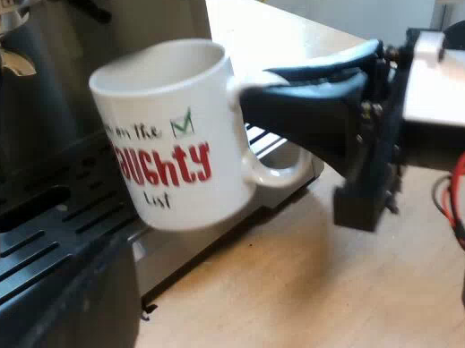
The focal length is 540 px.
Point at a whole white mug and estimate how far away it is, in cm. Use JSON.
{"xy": [165, 142], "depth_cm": 28.1}
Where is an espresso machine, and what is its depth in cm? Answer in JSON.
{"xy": [44, 26], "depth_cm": 36.0}
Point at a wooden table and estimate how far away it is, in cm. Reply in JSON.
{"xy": [348, 294], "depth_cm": 38.6}
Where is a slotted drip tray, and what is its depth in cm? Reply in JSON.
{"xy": [44, 232], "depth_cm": 34.4}
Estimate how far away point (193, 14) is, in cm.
46.7
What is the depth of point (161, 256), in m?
0.349
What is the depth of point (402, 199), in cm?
47.3
